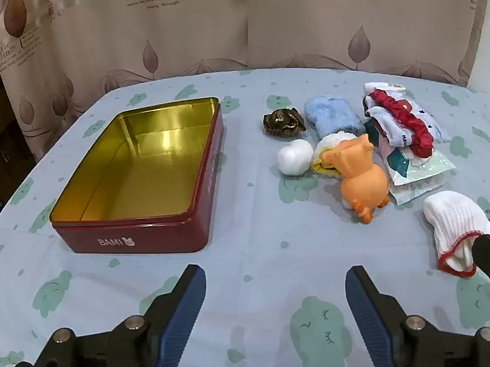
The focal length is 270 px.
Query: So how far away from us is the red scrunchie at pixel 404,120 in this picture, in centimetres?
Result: 29.1 centimetres
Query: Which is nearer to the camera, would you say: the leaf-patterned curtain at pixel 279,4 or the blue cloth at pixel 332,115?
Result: The blue cloth
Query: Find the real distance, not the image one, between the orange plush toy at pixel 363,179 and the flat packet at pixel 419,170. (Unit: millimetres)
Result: 88 millimetres
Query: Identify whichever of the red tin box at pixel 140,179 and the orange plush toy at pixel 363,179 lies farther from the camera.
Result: The red tin box
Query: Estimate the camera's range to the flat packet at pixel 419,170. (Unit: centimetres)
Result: 27.6 centimetres
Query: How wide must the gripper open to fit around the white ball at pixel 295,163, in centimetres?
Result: 4.0 centimetres
